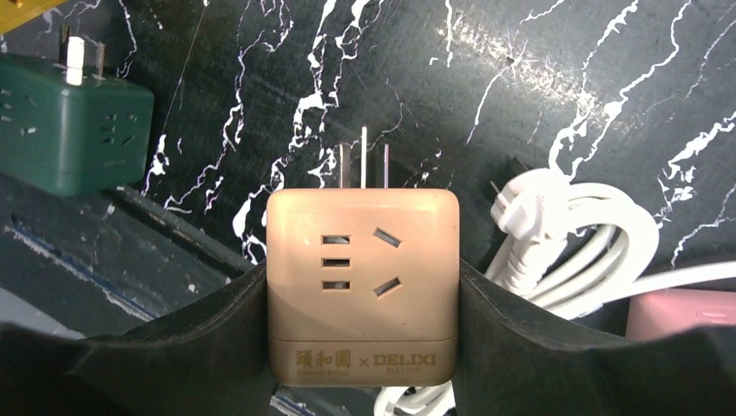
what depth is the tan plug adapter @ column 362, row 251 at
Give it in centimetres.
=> Close to 10.0 cm.
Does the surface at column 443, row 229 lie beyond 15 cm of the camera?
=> No
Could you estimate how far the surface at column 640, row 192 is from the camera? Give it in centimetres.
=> About 18.2 cm from the camera.
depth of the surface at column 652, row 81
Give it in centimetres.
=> About 16.9 cm.
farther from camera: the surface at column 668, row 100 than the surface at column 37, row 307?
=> No
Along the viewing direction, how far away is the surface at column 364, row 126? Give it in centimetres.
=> I'd estimate 20.2 cm.
